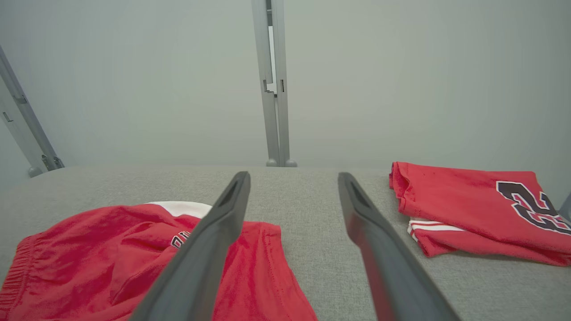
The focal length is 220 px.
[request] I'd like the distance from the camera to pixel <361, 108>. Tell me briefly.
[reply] The distance from the camera to pixel <361, 108> is 0.650 m.
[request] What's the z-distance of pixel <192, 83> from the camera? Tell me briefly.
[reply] By my estimate, pixel <192, 83> is 0.693 m from the camera.
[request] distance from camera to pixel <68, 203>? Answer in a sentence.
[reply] From the viewpoint of this photo, pixel <68, 203> is 0.368 m away.
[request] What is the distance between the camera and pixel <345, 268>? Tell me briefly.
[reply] In camera coordinates, pixel <345, 268> has a depth of 0.233 m.
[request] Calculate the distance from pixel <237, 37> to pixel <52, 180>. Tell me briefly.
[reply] Going straight from pixel <237, 37> to pixel <52, 180> covers 0.562 m.
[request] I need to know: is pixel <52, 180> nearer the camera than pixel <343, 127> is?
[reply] Yes
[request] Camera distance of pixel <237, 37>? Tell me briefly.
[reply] Measured from the camera, pixel <237, 37> is 0.613 m away.
